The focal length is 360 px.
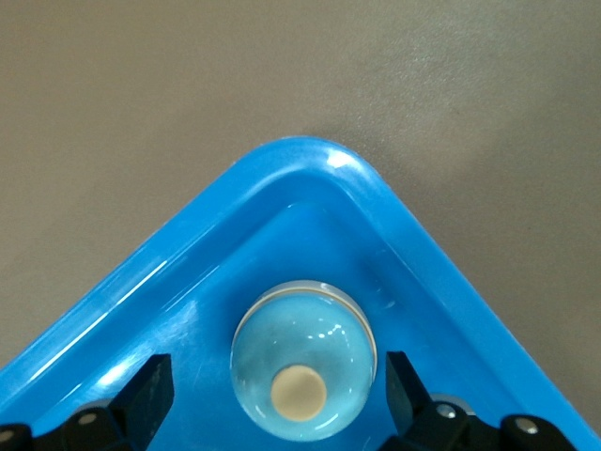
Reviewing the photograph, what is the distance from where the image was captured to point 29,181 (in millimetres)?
180

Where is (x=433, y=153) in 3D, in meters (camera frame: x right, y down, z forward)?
(0.060, -0.034, 0.167)

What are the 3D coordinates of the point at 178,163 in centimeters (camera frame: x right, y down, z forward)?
(-5.9, -3.0, 17.4)

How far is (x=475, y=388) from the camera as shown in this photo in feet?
0.554

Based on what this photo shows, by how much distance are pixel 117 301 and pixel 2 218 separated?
0.095 metres

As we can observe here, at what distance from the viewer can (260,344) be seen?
5.59 inches

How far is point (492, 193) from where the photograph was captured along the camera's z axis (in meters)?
0.166

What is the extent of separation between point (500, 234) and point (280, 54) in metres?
0.132

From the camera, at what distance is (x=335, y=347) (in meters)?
0.140

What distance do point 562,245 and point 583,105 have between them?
0.208 ft

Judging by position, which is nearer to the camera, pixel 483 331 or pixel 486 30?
pixel 483 331

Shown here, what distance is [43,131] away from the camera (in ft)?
0.583

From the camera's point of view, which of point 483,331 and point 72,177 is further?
point 72,177

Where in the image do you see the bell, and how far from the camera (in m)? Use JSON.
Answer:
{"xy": [302, 361], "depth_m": 0.136}

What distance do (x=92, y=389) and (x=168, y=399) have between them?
0.062 metres

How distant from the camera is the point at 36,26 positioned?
0.175 m

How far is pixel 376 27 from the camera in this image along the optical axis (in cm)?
16.5
